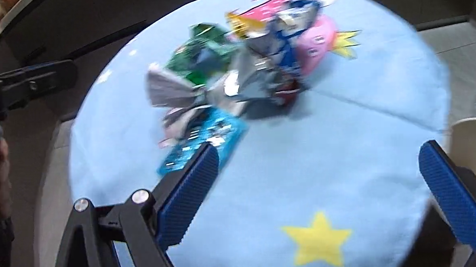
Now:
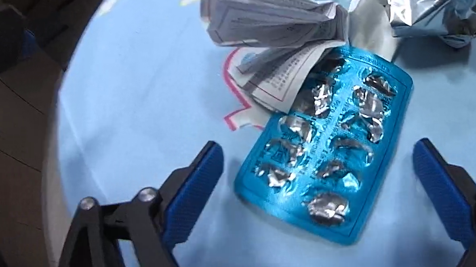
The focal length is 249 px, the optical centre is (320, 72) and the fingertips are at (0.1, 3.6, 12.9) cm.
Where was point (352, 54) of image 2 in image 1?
[215, 111]
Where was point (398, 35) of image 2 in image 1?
[241, 100]
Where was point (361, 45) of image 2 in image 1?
[222, 107]
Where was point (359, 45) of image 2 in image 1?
[221, 107]
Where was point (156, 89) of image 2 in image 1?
[129, 130]
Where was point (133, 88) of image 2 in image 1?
[116, 131]
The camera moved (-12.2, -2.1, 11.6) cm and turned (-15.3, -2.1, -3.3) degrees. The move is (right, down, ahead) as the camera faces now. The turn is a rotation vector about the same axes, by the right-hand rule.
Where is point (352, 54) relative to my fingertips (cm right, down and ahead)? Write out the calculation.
Same point in image 1: (215, 111)
Lens distortion: too large to triangulate
Depth ≈ 13.8 cm
Right of the camera = (x - centre x) * depth / focal length = (352 - 320) * 13.8 / 249 = 1.8 cm
Down from the camera = (y - centre y) * depth / focal length = (54 - 72) * 13.8 / 249 = -1.0 cm
From the fingertips = (right, down, depth) - fingertips = (1.8, -1.0, 13.8) - (0.1, 3.6, 12.9) = (1.7, -4.6, 0.9) cm
Between the fingers? no
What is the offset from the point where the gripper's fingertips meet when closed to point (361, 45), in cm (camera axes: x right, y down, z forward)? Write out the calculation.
Same point in image 1: (222, 107)
Lens distortion: too large to triangulate
Depth ≈ 14.3 cm
Right of the camera = (x - centre x) * depth / focal length = (361 - 320) * 14.3 / 249 = 2.4 cm
Down from the camera = (y - centre y) * depth / focal length = (45 - 72) * 14.3 / 249 = -1.6 cm
From the fingertips = (right, down, depth) - fingertips = (2.4, -1.6, 14.3) - (0.1, 3.6, 12.9) = (2.3, -5.2, 1.4) cm
Between the fingers? no
